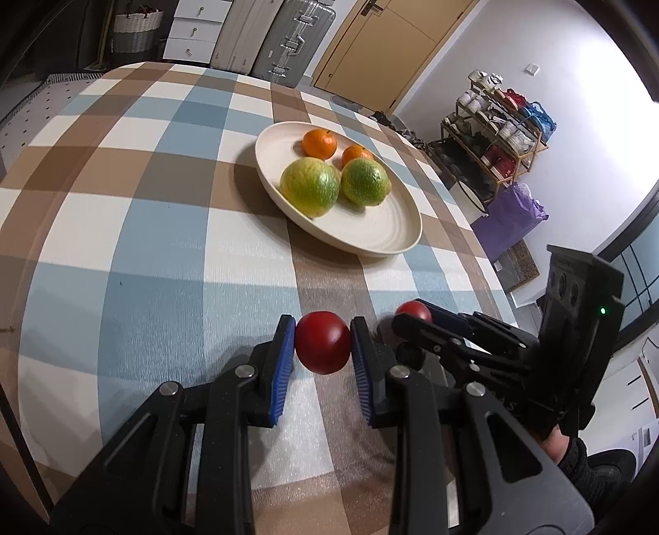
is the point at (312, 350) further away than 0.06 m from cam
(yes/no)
Yes.

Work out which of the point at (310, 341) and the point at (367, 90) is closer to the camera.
The point at (310, 341).

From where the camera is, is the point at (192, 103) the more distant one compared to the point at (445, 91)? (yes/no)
No.

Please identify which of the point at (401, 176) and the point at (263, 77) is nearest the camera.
The point at (401, 176).

